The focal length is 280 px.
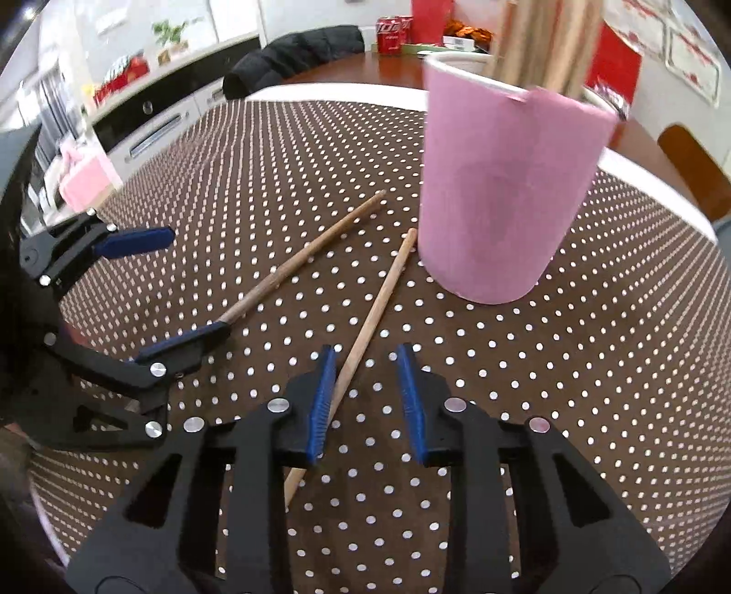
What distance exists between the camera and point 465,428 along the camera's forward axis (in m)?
0.065

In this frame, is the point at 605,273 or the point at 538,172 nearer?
the point at 538,172

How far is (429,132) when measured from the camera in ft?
0.328

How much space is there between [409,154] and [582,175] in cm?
17.3

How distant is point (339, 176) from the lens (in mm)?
216

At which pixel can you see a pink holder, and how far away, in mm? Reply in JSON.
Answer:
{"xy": [503, 192], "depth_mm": 88}

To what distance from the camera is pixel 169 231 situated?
15.8cm

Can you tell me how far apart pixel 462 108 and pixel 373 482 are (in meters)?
0.145

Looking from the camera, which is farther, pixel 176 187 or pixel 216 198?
pixel 176 187

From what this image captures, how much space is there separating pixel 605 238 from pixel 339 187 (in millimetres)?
216

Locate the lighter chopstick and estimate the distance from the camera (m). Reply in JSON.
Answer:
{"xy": [379, 302], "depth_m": 0.144}

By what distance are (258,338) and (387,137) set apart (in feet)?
0.715

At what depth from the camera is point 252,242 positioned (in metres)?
0.182

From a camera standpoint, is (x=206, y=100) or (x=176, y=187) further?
(x=206, y=100)

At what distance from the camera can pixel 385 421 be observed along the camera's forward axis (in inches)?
4.44

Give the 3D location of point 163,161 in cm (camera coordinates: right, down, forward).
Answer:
(-29.3, -17.2, 29.8)

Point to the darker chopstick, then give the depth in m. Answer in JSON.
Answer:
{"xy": [293, 270], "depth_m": 0.164}

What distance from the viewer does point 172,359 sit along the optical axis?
103 mm

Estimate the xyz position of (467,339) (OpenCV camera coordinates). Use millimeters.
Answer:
(49, 29, 131)

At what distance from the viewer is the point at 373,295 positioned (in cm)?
15.0
